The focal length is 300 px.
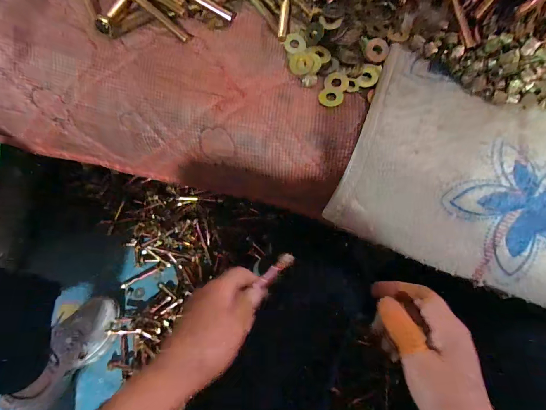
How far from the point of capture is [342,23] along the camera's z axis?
12.80 inches

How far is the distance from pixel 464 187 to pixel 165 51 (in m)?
0.32

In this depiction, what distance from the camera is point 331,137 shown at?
29.2 cm

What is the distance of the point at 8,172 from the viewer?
0.59 metres

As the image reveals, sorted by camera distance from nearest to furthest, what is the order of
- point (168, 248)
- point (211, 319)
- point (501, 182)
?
point (211, 319), point (501, 182), point (168, 248)

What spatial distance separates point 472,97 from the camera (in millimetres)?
311

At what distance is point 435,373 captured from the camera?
227 millimetres

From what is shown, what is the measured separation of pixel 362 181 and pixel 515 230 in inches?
5.75

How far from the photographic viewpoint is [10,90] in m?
0.32

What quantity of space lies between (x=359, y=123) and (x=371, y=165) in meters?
0.04

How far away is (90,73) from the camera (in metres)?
0.31

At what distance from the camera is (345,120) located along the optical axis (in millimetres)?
295

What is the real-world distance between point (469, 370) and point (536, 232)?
144 mm

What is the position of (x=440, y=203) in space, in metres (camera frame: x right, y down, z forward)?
(0.156, -0.002, 0.280)

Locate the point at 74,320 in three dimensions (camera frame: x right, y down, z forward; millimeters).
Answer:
(-407, 237, 615)

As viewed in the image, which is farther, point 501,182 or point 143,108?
point 143,108

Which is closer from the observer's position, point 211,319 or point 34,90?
point 211,319

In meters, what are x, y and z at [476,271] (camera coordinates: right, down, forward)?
(0.195, 0.063, 0.287)

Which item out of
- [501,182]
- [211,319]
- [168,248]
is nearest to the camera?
[211,319]

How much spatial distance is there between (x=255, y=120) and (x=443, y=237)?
0.21 meters

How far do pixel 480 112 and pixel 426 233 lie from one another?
13.7 cm

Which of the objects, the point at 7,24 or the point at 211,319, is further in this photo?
the point at 7,24

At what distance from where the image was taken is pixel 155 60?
0.31 m
